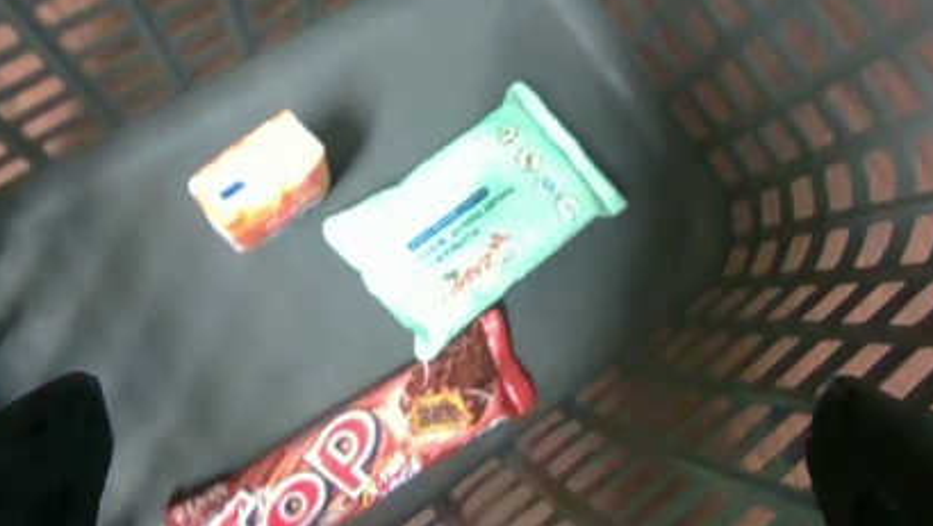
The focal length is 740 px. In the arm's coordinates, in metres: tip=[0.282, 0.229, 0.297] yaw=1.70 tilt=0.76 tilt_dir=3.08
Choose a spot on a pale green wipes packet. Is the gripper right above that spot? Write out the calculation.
Pale green wipes packet: at (469, 217)
Going straight down, the gripper lands at: (347, 383)
Offset right in the picture ≈ 0.055 m
Offset up in the picture ≈ 0.079 m
Picture right, in the arm's axes = (cos(yaw), sin(yaw)) = (cos(1.70), sin(1.70)) = (-0.129, 0.992)
Picture up, in the arm's axes = (-sin(yaw), cos(yaw)) = (-0.992, -0.129)
Move = offset right * picture right + offset up * picture up = 0.055 * (-0.129, 0.992) + 0.079 * (-0.992, -0.129) = (-0.085, 0.044) m
Target = tip + move = (0.282, 0.229) + (-0.085, 0.044) = (0.197, 0.273) m
Distance to move = sqrt((-0.085)^2 + 0.044^2) = 0.096 m
Lined up (within 0.02 m)? 0.096 >= 0.02, so no
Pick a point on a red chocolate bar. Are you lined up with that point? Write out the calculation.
Red chocolate bar: at (337, 486)
Going straight down, the gripper lands at: (347, 383)
Offset right in the picture ≈ -0.003 m
Offset up in the picture ≈ -0.044 m
Picture right, in the arm's axes = (cos(yaw), sin(yaw)) = (cos(1.70), sin(1.70)) = (-0.129, 0.992)
Picture up, in the arm's axes = (-sin(yaw), cos(yaw)) = (-0.992, -0.129)
Move = offset right * picture right + offset up * picture up = -0.003 * (-0.129, 0.992) + (-0.044) * (-0.992, -0.129) = (0.044, 0.003) m
Target = tip + move = (0.282, 0.229) + (0.044, 0.003) = (0.326, 0.232) m
Distance to move = sqrt(0.044^2 + 0.003^2) = 0.044 m
Lined up (within 0.02 m)? 0.044 >= 0.02, so no
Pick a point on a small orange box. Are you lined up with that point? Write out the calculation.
Small orange box: at (258, 178)
Going straight down, the gripper lands at: (347, 383)
Offset right in the picture ≈ -0.044 m
Offset up in the picture ≈ 0.082 m
Picture right, in the arm's axes = (cos(yaw), sin(yaw)) = (cos(1.70), sin(1.70)) = (-0.129, 0.992)
Picture up, in the arm's axes = (-sin(yaw), cos(yaw)) = (-0.992, -0.129)
Move = offset right * picture right + offset up * picture up = -0.044 * (-0.129, 0.992) + 0.082 * (-0.992, -0.129) = (-0.076, -0.054) m
Target = tip + move = (0.282, 0.229) + (-0.076, -0.054) = (0.206, 0.175) m
Distance to move = sqrt((-0.076)^2 + (-0.054)^2) = 0.093 m
Lined up (within 0.02 m)? 0.093 >= 0.02, so no
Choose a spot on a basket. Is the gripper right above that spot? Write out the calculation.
Basket: at (790, 42)
Going straight down, the gripper lands at: (347, 383)
Offset right in the picture ≈ 0.171 m
Offset up in the picture ≈ 0.140 m
Picture right, in the arm's axes = (cos(yaw), sin(yaw)) = (cos(1.70), sin(1.70)) = (-0.129, 0.992)
Picture up, in the arm's axes = (-sin(yaw), cos(yaw)) = (-0.992, -0.129)
Move = offset right * picture right + offset up * picture up = 0.171 * (-0.129, 0.992) + 0.140 * (-0.992, -0.129) = (-0.161, 0.152) m
Target = tip + move = (0.282, 0.229) + (-0.161, 0.152) = (0.121, 0.381) m
Distance to move = sqrt((-0.161)^2 + 0.152^2) = 0.221 m
Lined up (within 0.02 m)? 0.221 >= 0.02, so no
